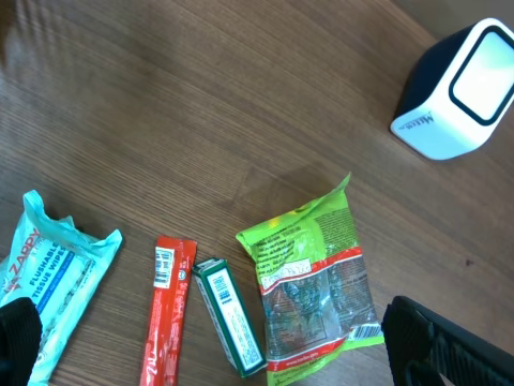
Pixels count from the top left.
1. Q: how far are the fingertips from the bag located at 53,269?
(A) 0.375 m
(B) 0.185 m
(B)
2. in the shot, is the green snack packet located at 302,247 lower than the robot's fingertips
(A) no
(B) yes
(A)
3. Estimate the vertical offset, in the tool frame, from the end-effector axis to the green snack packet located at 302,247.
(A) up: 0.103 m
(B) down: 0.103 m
(B)
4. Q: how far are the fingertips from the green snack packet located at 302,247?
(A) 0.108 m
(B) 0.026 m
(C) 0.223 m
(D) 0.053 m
(C)
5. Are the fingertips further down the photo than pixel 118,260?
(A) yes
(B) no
(A)
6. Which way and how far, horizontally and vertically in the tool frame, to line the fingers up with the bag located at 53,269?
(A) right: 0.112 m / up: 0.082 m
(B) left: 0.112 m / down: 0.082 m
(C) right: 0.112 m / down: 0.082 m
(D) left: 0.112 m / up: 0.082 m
(B)
